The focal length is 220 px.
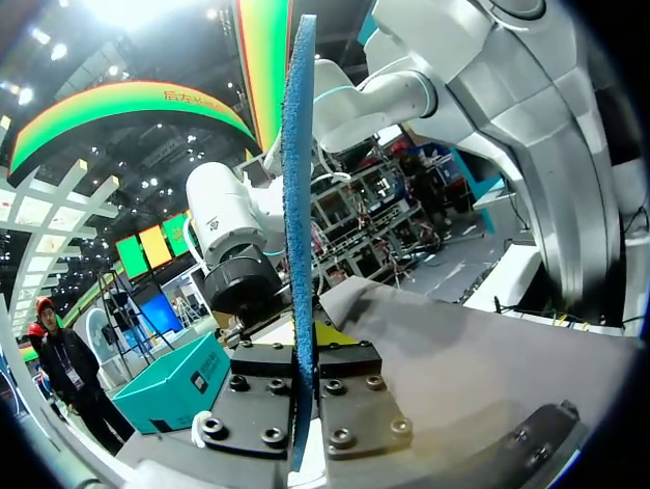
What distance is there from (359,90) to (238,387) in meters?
0.454

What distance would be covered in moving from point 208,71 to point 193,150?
7.632ft

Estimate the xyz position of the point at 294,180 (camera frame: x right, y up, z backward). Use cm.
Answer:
(-0.9, 2.0, -6.5)

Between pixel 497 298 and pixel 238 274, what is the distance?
0.473m

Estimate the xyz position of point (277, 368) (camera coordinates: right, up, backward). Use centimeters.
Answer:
(-1.8, -4.7, -7.3)

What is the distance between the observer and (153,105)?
2523 mm

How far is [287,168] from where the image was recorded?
6.5cm

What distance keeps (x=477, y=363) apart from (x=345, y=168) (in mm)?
2670

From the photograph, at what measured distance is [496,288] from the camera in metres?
0.591

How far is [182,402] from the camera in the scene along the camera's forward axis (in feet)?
1.056

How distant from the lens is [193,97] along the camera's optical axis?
3410mm

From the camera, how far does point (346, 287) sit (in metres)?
0.922

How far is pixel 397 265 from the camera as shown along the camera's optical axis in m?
2.612

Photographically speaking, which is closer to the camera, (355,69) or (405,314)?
(405,314)

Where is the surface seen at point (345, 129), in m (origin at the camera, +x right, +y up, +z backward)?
(0.038, 0.201, -0.346)

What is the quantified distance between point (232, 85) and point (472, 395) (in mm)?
5948

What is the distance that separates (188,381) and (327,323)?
0.448m

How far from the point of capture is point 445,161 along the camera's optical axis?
411.8 centimetres

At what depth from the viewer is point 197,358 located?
48.8cm

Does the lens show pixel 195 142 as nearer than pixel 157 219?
Yes

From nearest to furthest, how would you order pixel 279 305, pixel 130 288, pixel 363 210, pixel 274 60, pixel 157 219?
pixel 279 305, pixel 363 210, pixel 274 60, pixel 130 288, pixel 157 219

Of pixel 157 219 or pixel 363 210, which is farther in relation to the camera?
pixel 157 219

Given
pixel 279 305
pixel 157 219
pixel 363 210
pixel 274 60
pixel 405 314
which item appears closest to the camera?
pixel 279 305
